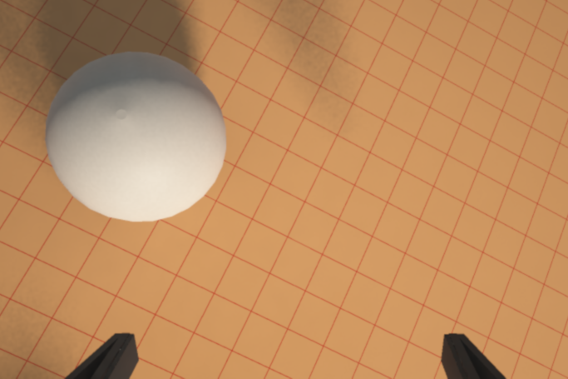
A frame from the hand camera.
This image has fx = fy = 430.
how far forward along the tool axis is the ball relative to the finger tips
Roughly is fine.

7 mm

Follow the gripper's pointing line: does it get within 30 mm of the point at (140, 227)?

no

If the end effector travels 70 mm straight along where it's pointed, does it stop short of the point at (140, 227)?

no

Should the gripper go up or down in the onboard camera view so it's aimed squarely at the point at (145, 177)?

up

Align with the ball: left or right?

left

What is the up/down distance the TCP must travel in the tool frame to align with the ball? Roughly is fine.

up by 49 mm

